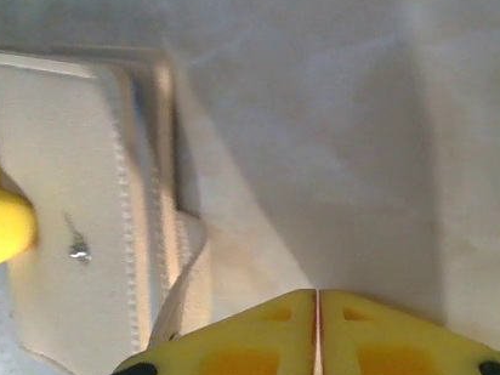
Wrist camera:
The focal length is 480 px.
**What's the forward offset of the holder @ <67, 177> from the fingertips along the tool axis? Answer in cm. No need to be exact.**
approx. 4 centimetres

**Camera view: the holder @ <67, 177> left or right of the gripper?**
left

